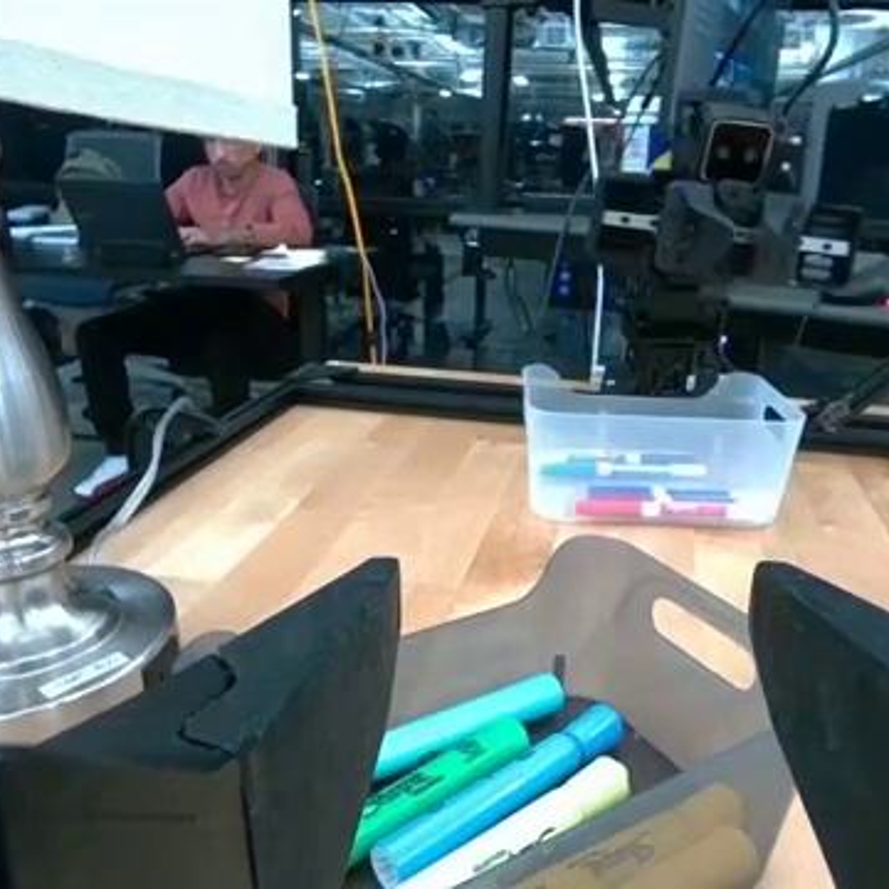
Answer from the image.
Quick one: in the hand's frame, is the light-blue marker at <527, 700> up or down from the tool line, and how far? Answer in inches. down by 6.6 inches
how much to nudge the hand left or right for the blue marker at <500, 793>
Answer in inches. left by 0.5 inches
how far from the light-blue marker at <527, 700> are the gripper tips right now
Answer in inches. 10.1 inches
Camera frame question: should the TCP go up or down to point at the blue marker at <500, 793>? down
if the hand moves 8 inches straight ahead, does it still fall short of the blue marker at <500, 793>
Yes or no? no
